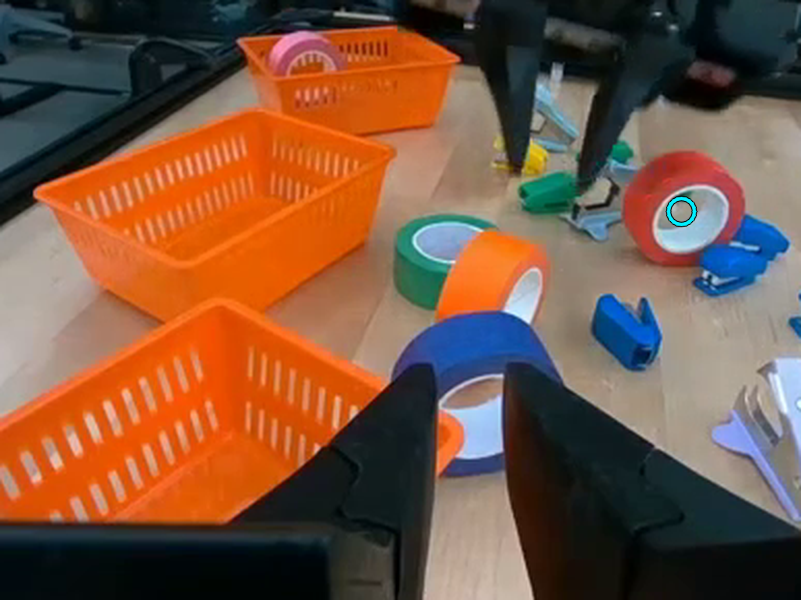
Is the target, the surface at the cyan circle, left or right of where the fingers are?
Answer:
right
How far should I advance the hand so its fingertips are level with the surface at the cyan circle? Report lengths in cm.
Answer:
approx. 25.7 cm
